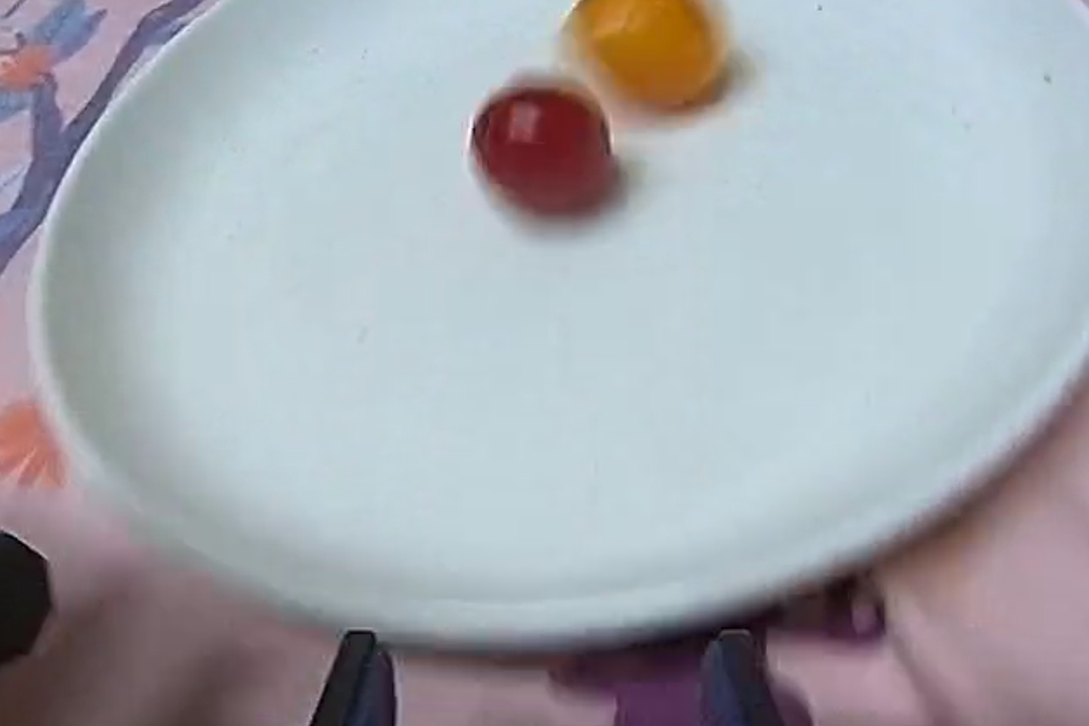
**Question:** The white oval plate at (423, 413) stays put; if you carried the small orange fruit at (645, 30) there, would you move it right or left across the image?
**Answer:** left

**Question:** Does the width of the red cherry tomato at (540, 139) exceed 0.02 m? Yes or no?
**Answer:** yes

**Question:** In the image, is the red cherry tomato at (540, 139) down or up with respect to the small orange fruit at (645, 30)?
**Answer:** down

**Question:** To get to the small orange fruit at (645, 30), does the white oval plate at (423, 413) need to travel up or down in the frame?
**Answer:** up

